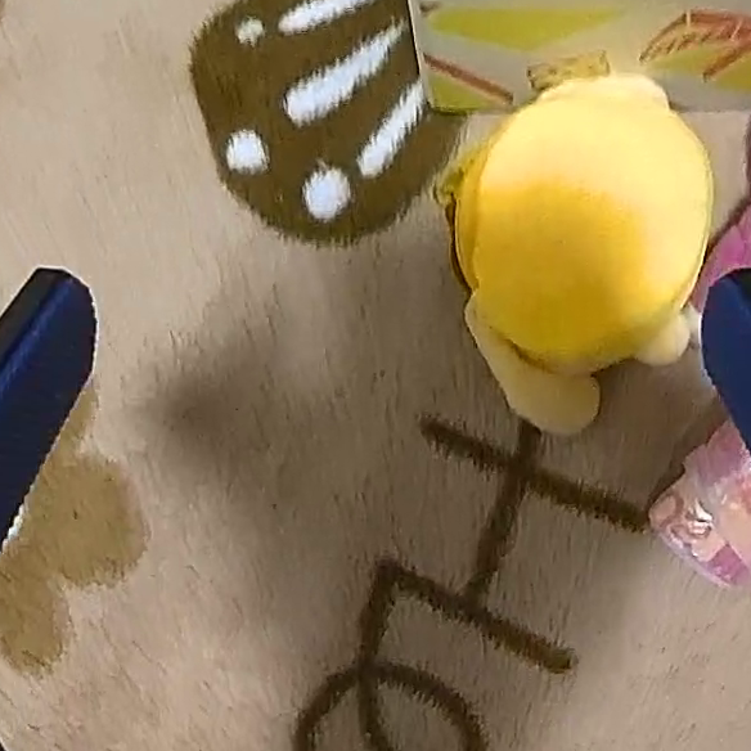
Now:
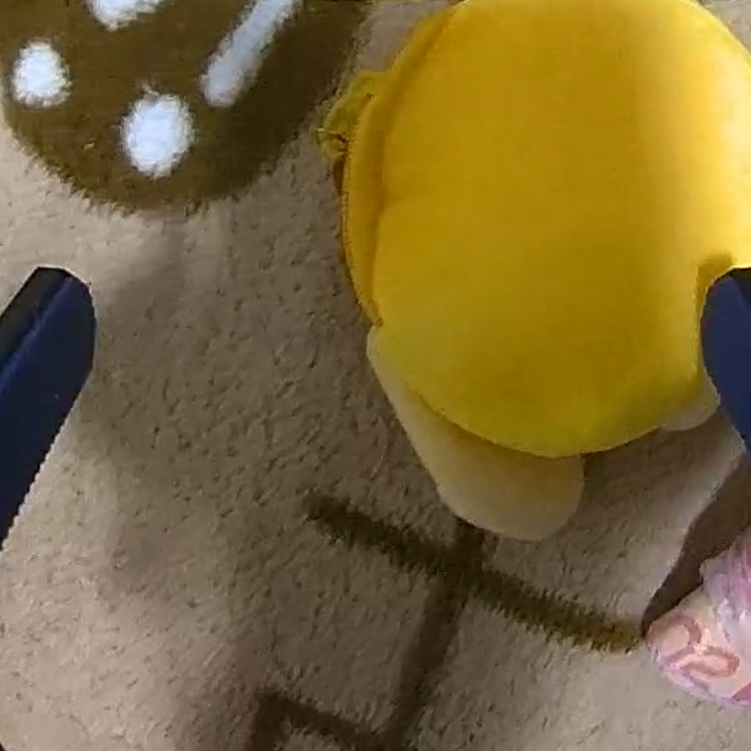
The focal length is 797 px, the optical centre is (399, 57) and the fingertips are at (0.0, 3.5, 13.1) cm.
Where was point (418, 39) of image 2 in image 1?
[496, 137]
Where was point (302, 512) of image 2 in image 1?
[417, 430]
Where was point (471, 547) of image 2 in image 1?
[528, 451]
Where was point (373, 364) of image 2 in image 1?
[468, 326]
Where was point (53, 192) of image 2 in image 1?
[254, 228]
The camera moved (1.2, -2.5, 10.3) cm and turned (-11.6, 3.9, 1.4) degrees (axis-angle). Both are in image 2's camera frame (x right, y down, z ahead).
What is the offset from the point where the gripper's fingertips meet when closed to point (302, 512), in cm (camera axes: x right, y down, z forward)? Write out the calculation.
Match in image 1: (417, 430)
Lens distortion: significant, but it mostly cancels in the depth
Without the rotation = (417, 430) rotated by (11.6, -3.9, -1.4) degrees = (370, 248)
Parallax in y = 248 - 512 = -264 px
Pixels from centre = 248 - 57 = 191 px
Depth = (focal length * move down - pixels from centre * move ahead) / parallax = (797 * (-2.5) - 191 * 10.3) / (-264) = (-1992.5 - 1967.3) / (-264) = -3959.8 / (-264) = 15.0 cm
Right of the camera ≈ -2.1 cm
Down from the camera ≈ 9.8 cm
Offset = (right, down, depth) - fingertips = (-2.1, 9.8, 15.0) - (0.0, 3.5, 13.1) = (-2.1, 6.3, 1.9) cm
Is that point where the fingertips would close? no
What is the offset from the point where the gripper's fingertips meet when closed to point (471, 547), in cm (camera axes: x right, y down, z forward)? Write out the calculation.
Match in image 1: (528, 451)
Lens distortion: significant, but it mostly cancels in the depth
Without the rotation = (528, 451) rotated by (11.6, -3.9, -1.4) degrees = (472, 261)
Parallax in y = 261 - 547 = -286 px
Pixels from centre = 261 - 57 = 204 px
Depth = (focal length * move down - pixels from centre * move ahead) / parallax = (797 * (-2.5) - 204 * 10.3) / (-286) = (-1992.5 - 2101.2) / (-286) = -4093.7 / (-286) = 14.3 cm
Right of the camera ≈ 1.5 cm
Down from the camera ≈ 10.2 cm
Offset = (right, down, depth) - fingertips = (1.5, 10.2, 14.3) - (0.0, 3.5, 13.1) = (1.5, 6.7, 1.2) cm
Is that point where the fingertips would close? no
